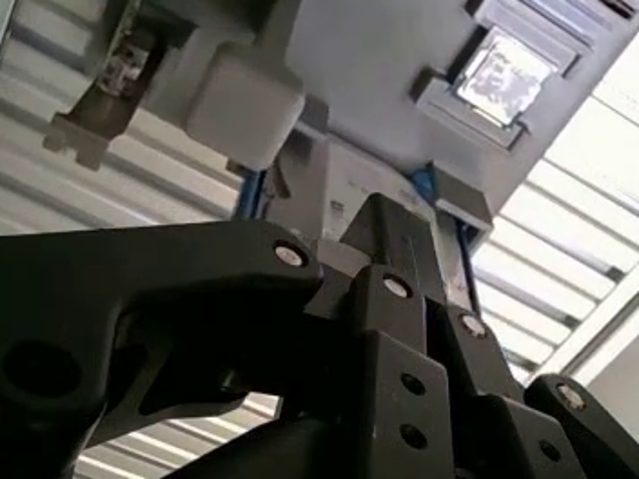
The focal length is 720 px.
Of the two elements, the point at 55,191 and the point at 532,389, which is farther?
the point at 55,191

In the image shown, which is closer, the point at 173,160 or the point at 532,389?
the point at 532,389

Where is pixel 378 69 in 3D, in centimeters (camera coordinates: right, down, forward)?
(2.8, -8.0, 34.0)

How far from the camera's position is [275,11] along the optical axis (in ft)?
0.865

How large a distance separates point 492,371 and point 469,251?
0.775 feet

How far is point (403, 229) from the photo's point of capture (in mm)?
149

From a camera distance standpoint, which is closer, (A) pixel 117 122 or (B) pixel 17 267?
(B) pixel 17 267

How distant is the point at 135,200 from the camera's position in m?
0.391

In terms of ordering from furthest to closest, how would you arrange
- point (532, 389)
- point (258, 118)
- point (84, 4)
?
point (84, 4) > point (258, 118) > point (532, 389)

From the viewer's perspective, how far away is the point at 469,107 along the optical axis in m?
0.339

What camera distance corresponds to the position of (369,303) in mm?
111

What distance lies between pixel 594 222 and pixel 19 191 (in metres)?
0.310

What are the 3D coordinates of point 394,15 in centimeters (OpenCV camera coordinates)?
(3.5, -10.1, 32.7)

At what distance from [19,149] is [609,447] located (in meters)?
0.346

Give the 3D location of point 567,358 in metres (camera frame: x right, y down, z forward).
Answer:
(0.154, 0.074, 0.435)

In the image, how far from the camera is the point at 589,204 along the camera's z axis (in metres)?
0.381

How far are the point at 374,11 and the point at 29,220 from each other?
0.712 feet

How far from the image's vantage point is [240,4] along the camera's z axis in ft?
1.077

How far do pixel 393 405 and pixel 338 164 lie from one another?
25.2 cm

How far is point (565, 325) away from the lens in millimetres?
424

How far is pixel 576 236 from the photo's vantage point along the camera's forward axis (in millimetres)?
392

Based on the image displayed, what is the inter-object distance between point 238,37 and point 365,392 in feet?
0.910

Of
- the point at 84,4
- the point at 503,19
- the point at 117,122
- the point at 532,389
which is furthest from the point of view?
the point at 84,4
